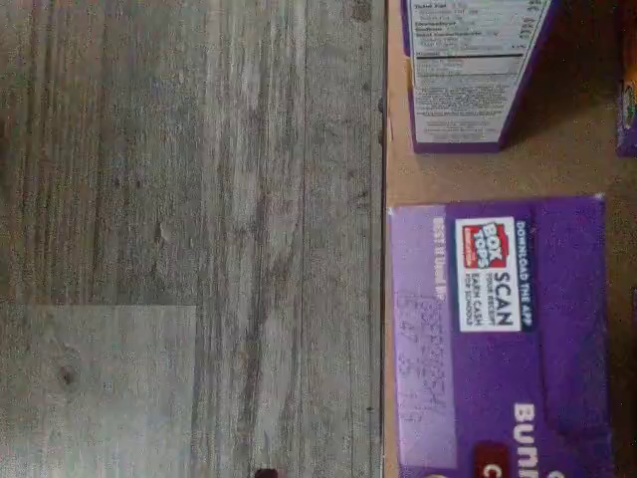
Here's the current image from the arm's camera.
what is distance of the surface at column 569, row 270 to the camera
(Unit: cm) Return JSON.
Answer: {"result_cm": 12.7}
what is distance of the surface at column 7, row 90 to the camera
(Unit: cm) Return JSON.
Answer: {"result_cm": 47.0}
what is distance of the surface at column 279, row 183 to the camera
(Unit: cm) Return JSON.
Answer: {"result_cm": 42.6}
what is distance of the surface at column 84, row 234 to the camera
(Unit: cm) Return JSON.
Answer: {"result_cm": 44.4}
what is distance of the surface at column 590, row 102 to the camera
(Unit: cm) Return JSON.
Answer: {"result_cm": 32.8}
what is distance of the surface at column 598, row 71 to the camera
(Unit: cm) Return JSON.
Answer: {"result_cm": 32.9}
